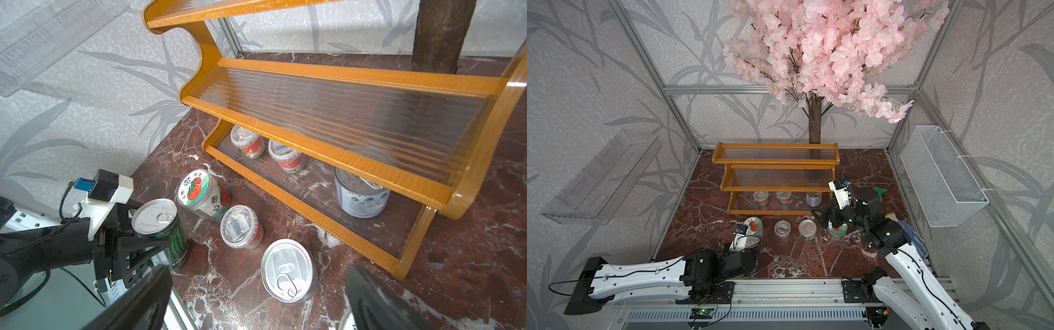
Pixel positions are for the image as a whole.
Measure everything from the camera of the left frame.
Check the distance from my fingertips to the watermelon-label tin near [159, 226]. In m, please.
Answer: Approx. 0.288 meters.
